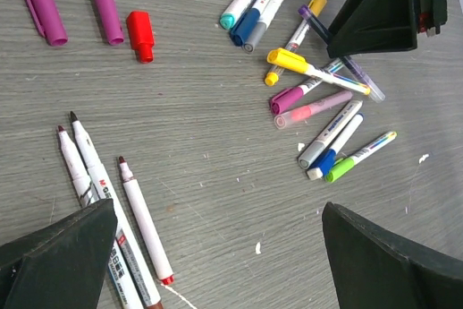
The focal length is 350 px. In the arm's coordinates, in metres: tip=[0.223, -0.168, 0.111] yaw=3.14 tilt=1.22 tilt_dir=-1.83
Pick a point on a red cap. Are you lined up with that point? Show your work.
Red cap: pixel (141, 35)
Spot straight below the gripper: (137, 225)
Gap right in the picture ≈ -0.012 m
Gap up in the picture ≈ 0.128 m
Picture right, in the arm's axes = (cos(yaw), sin(yaw)) = (cos(3.14), sin(3.14)) = (-1.000, 0.002)
Picture up, in the arm's axes = (-sin(yaw), cos(yaw)) = (-0.002, -1.000)
Move = gap right × picture right + gap up × picture up = -0.012 × (-1.000, 0.002) + 0.128 × (-0.002, -1.000) = (0.012, -0.128) m
New position = tip + move = (0.223, -0.168) + (0.012, -0.128) = (0.235, -0.296) m
Length of the move = √(0.012² + (-0.128)²) = 0.129 m
Lined up (within 0.02 m)? 0.129 ≥ 0.02, so no
